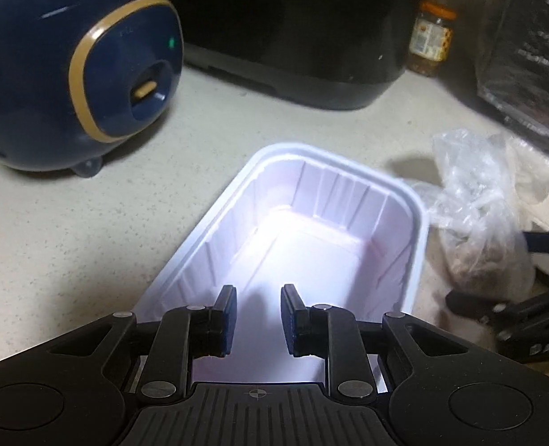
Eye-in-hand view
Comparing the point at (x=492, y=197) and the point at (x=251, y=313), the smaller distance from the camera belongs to the point at (x=251, y=313).
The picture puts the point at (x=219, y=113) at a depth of 33.1 centimeters.
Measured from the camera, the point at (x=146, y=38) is 19.6 centimeters away.
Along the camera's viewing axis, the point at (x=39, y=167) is 22.1 centimeters out.
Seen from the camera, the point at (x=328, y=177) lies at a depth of 22.4 centimeters.
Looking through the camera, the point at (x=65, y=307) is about 18.9 centimeters away.
